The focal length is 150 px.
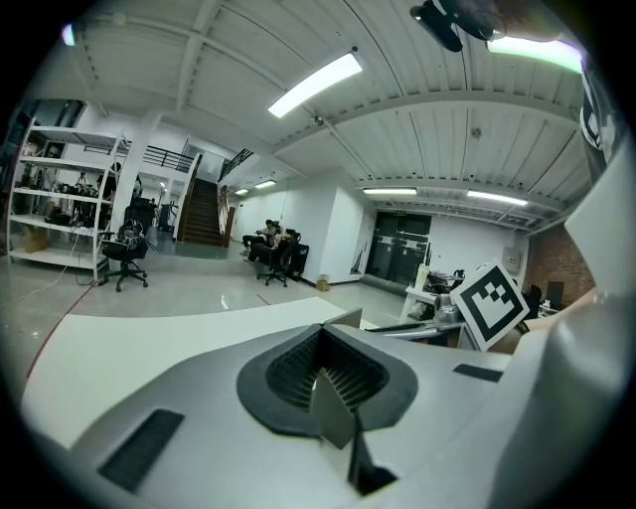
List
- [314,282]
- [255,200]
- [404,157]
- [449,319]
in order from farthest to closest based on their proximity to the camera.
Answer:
[255,200]
[314,282]
[404,157]
[449,319]

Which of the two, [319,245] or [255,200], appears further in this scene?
[255,200]

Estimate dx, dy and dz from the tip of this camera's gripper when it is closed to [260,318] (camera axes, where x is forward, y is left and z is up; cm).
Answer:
(28.8, 17.6, -13.9)

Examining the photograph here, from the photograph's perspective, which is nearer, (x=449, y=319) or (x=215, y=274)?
(x=449, y=319)

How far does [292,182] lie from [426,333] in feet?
15.726

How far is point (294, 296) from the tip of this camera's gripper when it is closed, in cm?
265.3

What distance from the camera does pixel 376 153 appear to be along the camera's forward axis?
240.9 cm

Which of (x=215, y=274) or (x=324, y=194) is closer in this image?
(x=215, y=274)

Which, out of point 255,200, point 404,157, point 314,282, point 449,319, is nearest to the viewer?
point 449,319

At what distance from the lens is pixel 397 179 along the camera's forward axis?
2992mm

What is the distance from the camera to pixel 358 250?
4739mm

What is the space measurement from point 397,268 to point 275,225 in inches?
159.19

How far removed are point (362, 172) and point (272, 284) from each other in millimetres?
3215

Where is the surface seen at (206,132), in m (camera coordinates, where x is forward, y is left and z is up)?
(1.974, 2.126, 2.261)

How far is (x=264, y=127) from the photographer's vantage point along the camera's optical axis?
2200 millimetres

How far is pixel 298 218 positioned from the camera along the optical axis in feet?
12.994

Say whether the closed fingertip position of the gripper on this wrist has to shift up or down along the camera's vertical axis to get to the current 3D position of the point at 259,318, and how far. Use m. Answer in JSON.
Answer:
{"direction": "down", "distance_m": 0.139}

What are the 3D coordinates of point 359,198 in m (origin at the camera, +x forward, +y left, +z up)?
(3.985, -1.127, 1.511)

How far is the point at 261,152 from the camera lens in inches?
105.91

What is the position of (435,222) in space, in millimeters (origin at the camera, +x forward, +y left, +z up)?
(3862, -3564, 919)

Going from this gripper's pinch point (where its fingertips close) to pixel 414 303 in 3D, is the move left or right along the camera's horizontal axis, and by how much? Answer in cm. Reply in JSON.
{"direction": "right", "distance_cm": 154.2}

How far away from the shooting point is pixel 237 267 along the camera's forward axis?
3.141m

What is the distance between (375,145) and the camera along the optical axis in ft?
7.196

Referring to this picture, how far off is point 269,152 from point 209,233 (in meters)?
2.692

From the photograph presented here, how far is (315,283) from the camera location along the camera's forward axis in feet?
11.231

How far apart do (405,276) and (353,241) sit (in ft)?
6.878

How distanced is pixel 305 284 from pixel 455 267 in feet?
13.946
